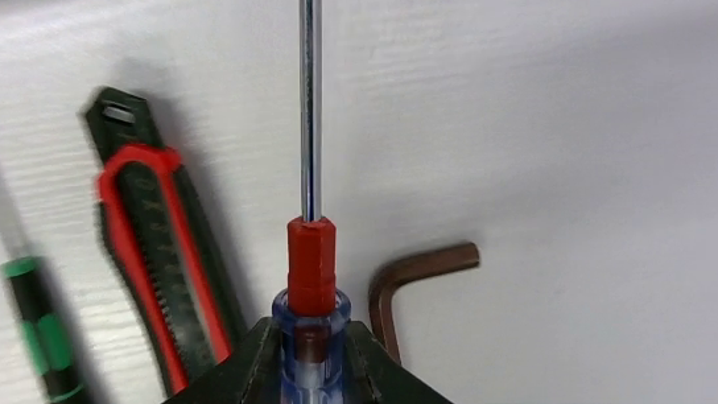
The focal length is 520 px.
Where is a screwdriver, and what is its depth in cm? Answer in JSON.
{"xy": [44, 329], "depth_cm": 17.7}
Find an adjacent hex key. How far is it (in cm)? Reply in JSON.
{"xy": [454, 259], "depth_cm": 17.5}
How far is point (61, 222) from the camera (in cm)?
17.3
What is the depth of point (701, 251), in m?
0.182
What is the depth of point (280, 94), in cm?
15.9
